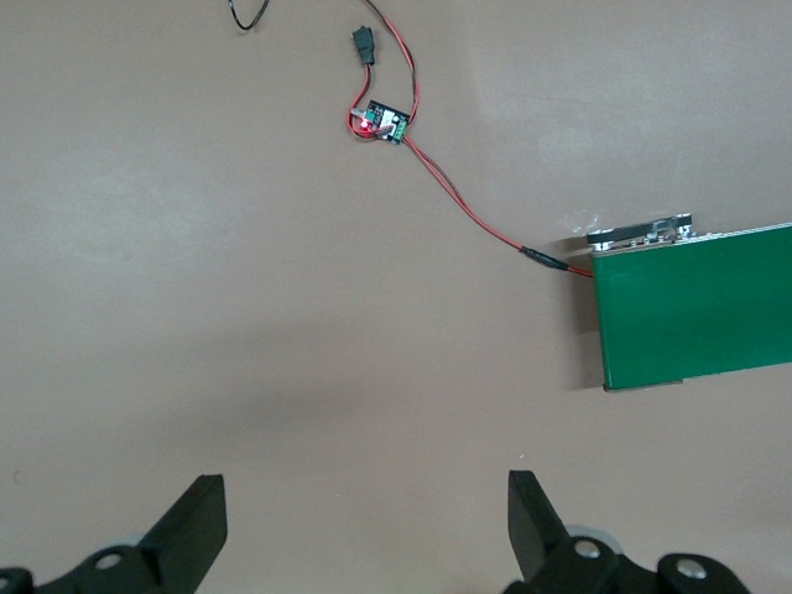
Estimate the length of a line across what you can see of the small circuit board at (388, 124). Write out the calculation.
Actual size ≈ 4.8 cm
Opposite edges: (365, 114), (404, 131)
Size in pixels = √((404 - 365)² + (131 - 114)²) = 43 px
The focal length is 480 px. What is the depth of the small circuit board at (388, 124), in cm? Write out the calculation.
Depth = focal length · actual size / size in pixels = 480 · 4.8 / 43 = 53.6 cm
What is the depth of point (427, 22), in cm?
53.2
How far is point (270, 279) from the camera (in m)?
0.591
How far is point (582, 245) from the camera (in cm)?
56.9
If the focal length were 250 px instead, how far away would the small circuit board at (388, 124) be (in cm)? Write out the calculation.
Depth = focal length · actual size / size in pixels = 250 · 4.8 / 43 = 27.9 cm
